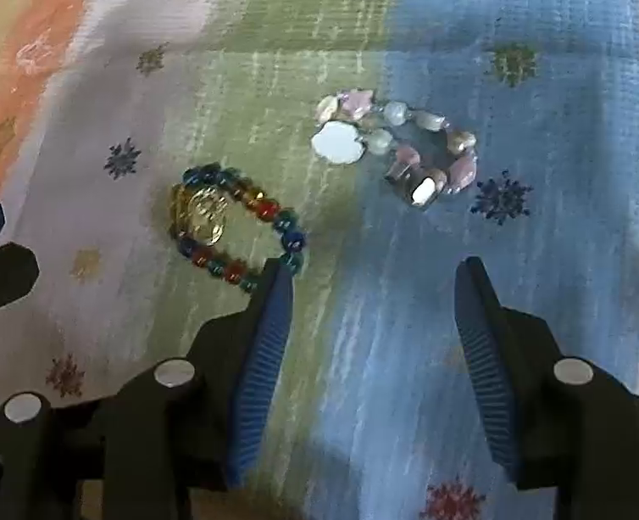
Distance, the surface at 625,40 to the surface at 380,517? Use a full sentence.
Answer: The distance separating the surface at 625,40 and the surface at 380,517 is roughly 216 mm.
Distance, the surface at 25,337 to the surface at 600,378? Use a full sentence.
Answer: The distance separating the surface at 25,337 and the surface at 600,378 is roughly 273 mm.
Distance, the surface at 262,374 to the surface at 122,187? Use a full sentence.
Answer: The distance separating the surface at 262,374 and the surface at 122,187 is roughly 188 mm.
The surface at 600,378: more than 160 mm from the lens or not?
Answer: No.
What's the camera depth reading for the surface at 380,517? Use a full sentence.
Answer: In this image, the depth of the surface at 380,517 is roughly 179 mm.
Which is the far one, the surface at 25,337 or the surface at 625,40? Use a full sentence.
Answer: Ranking the surface at 25,337 and the surface at 625,40 by depth, the farther comes out as the surface at 25,337.
